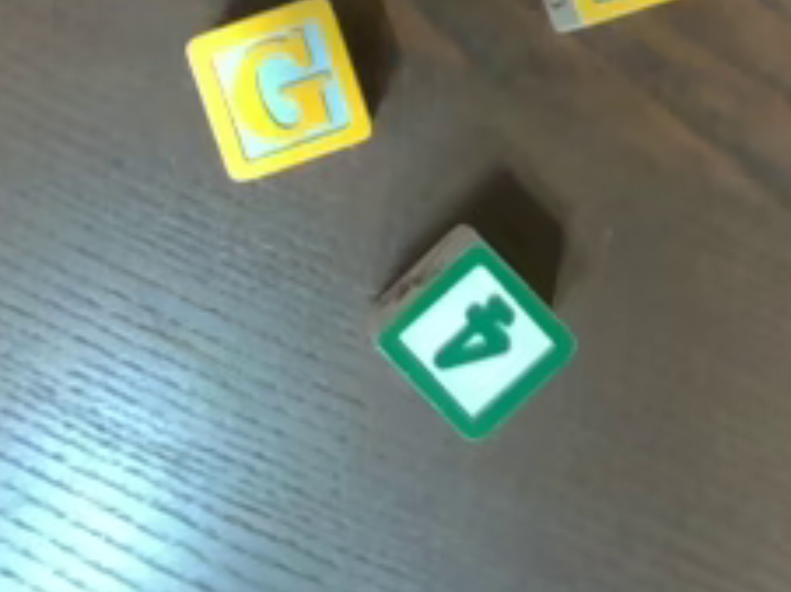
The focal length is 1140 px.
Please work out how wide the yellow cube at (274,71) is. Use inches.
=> 1.2 inches.
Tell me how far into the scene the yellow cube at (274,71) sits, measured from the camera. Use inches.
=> 8.9 inches.
